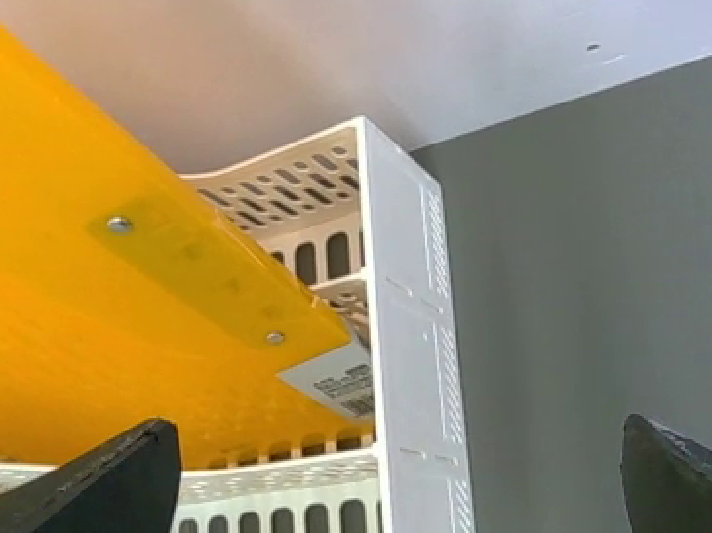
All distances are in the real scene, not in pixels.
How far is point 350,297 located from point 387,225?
4.0 centimetres

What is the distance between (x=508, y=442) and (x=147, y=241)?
8.27 inches

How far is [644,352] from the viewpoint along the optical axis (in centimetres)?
36.0

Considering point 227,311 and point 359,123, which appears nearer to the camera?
point 227,311

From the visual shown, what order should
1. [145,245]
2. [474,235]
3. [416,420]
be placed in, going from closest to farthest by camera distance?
[145,245]
[416,420]
[474,235]

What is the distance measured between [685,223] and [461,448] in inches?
6.24

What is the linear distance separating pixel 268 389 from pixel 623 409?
171 mm

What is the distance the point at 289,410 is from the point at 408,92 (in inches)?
7.07

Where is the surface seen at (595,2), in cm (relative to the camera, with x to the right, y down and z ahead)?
(11.0, -12.0, 35.5)

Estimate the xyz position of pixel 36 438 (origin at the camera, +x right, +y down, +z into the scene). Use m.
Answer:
(-0.170, 0.091, 0.404)

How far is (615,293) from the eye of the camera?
1.235 feet

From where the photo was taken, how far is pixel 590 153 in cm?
40.7

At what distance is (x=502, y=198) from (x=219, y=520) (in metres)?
0.254

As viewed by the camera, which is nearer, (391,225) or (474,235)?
(391,225)

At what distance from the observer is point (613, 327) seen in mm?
372

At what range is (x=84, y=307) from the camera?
308 millimetres

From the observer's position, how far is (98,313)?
0.312 meters

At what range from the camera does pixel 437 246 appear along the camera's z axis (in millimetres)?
424

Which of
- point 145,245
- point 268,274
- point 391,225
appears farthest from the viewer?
point 391,225

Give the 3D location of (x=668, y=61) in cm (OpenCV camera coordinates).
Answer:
(16.0, -10.5, 39.2)

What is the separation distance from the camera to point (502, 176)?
0.430 metres

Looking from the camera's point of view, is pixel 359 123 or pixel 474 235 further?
pixel 474 235

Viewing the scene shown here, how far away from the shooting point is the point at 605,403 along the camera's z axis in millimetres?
362
